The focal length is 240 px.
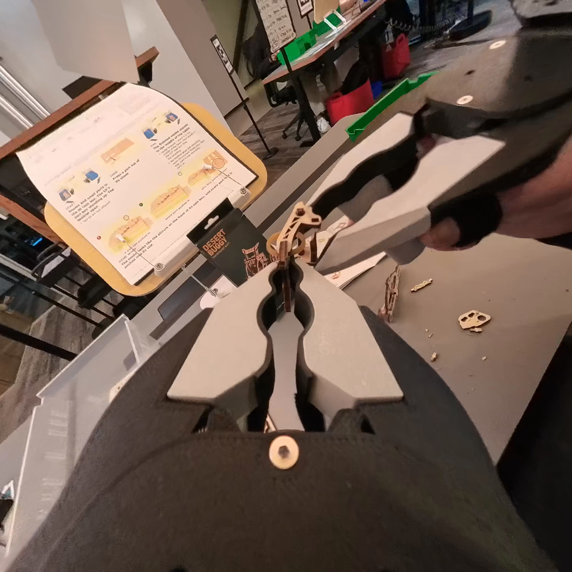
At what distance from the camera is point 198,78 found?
155.41 inches

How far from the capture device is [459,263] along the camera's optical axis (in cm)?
34.9

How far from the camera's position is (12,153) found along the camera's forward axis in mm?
1129

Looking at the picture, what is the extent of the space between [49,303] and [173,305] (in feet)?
14.166

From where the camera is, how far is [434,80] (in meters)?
0.142

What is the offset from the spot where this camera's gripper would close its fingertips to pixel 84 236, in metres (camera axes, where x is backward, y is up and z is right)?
(-0.245, 0.065, -0.333)

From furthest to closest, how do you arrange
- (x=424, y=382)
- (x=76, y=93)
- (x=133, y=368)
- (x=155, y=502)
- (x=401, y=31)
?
(x=401, y=31)
(x=76, y=93)
(x=133, y=368)
(x=424, y=382)
(x=155, y=502)

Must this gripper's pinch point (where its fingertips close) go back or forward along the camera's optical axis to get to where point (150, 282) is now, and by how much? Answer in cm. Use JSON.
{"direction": "forward", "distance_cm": 24.5}

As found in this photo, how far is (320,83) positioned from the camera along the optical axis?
272.6cm

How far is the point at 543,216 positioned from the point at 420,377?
154 millimetres

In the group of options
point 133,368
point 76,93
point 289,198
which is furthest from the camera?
point 76,93

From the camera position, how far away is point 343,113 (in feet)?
8.515

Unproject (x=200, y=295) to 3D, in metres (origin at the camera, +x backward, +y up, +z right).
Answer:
(-0.611, -0.025, -0.219)

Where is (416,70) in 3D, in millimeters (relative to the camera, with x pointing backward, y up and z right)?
(-2710, 2434, 1478)

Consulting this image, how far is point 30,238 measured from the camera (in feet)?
10.489

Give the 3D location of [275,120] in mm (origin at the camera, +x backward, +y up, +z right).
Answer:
(-4215, 2912, -186)

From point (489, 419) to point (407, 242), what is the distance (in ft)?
0.732

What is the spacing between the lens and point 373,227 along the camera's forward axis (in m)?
0.121

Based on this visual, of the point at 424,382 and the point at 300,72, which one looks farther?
the point at 300,72

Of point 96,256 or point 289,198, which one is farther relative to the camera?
point 289,198

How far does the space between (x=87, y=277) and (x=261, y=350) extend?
4.266 meters

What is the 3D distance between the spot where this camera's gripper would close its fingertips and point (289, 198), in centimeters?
60.9

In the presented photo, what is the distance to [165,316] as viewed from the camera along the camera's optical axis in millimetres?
627

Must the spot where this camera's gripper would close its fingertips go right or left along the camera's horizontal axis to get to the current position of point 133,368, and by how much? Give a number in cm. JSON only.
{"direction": "left", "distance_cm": 35.6}

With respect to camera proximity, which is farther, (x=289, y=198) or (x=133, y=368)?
(x=289, y=198)

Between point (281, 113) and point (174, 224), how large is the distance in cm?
492.3

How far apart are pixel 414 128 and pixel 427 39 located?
4655 mm
